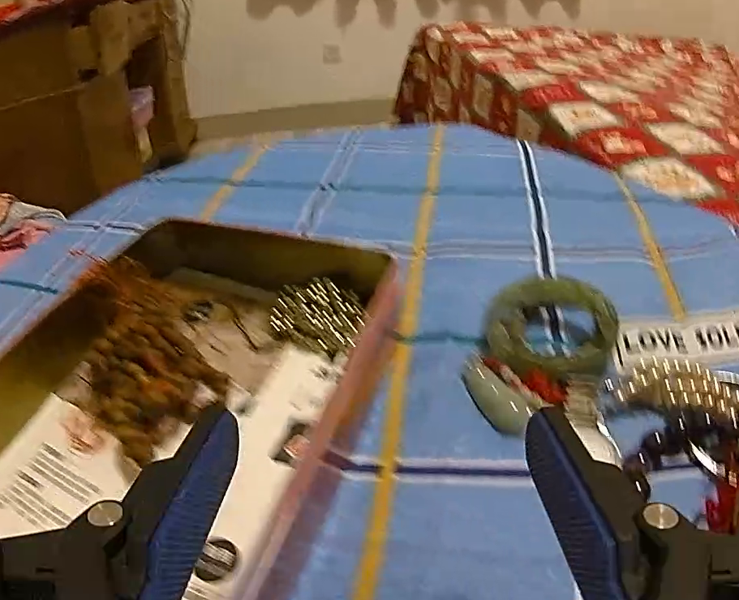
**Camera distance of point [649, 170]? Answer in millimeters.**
It's 446 mm away.

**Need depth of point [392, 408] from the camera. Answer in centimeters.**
Around 21.9 cm.

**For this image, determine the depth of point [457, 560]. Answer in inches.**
Around 6.2 in.

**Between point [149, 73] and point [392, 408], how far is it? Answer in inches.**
About 71.7 in apart.

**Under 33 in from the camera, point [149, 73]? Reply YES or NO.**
NO

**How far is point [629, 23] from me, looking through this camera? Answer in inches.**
Its depth is about 78.2 in.

